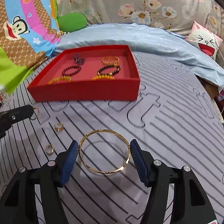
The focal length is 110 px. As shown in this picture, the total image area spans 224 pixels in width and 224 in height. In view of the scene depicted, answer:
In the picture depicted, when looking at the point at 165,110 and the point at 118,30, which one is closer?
the point at 165,110

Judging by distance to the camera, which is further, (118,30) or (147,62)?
(118,30)

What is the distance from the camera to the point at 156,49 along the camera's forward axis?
0.43 m

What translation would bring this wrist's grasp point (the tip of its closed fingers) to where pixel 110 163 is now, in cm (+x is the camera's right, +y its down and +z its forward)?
(0.7, 3.1, 0.9)

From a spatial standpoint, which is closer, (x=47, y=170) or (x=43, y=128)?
(x=47, y=170)

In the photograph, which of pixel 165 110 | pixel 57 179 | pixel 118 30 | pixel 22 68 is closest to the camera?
pixel 57 179

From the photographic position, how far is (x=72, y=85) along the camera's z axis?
0.579 ft

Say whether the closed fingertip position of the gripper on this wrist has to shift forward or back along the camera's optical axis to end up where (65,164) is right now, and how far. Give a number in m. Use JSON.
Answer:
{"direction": "back", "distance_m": 0.055}

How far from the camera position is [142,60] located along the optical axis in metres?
0.33

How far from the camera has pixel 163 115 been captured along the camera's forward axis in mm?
184

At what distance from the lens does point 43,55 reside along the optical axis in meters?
0.41

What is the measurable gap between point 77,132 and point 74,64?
0.27 m

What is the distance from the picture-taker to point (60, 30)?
0.72 meters

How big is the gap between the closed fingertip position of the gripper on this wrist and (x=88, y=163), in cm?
4.1

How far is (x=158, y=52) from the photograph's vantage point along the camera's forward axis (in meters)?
0.44

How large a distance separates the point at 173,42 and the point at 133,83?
0.72 m

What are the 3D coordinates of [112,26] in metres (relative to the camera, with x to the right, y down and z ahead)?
(0.023, -0.891, 0.839)

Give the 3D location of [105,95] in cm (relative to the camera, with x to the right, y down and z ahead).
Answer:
(-1.2, -3.1, 19.6)

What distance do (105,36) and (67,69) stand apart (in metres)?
0.35

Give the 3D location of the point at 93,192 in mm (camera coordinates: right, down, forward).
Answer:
(-22, 106, 109)

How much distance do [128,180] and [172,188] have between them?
6.9cm

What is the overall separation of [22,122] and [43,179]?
0.21 m

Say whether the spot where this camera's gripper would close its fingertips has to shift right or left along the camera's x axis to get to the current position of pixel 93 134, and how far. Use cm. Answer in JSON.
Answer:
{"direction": "left", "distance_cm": 2.1}

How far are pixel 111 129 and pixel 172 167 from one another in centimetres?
11.6

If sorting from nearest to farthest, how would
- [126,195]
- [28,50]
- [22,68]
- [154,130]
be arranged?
[126,195] → [154,130] → [22,68] → [28,50]

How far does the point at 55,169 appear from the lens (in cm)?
6.5

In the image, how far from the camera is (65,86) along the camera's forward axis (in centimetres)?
17.9
